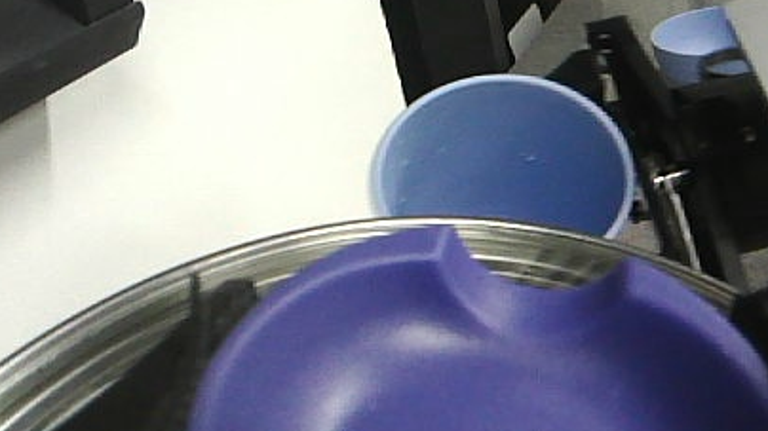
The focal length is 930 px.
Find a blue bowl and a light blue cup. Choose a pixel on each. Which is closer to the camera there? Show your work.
Blue bowl: at (426, 418), depth ≈ 8.7 cm
Light blue cup: at (493, 145), depth ≈ 35.6 cm
Comparison: 8.7 < 35.6
Closer: blue bowl
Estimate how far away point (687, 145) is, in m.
0.333
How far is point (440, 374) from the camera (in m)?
0.090
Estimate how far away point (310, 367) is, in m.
0.088
